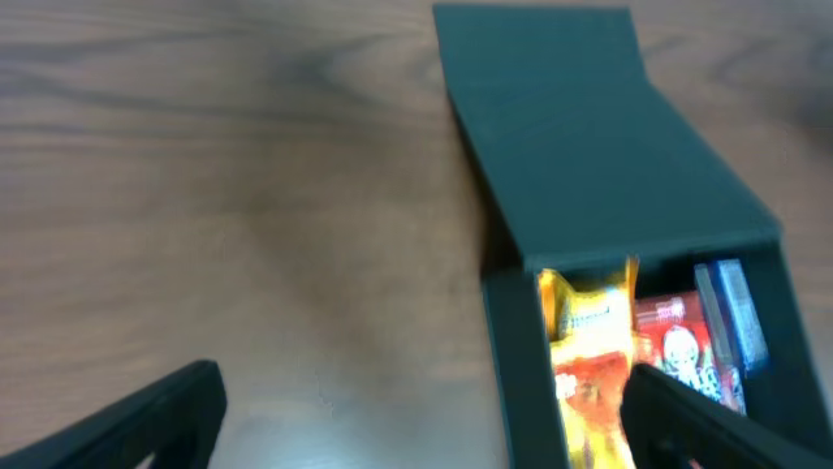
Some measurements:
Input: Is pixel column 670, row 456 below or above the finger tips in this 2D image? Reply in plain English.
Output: In the 2D image, pixel column 670, row 456 is below the finger tips.
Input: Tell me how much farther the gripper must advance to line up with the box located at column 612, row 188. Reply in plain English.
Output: 8.4in more.
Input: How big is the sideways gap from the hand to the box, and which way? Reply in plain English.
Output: 5.4in right to line up with the box.
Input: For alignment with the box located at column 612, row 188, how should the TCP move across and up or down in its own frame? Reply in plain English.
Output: It's 5.4in right and 1.2in down in the gripper's frame.
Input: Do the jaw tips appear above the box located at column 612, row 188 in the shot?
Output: No.
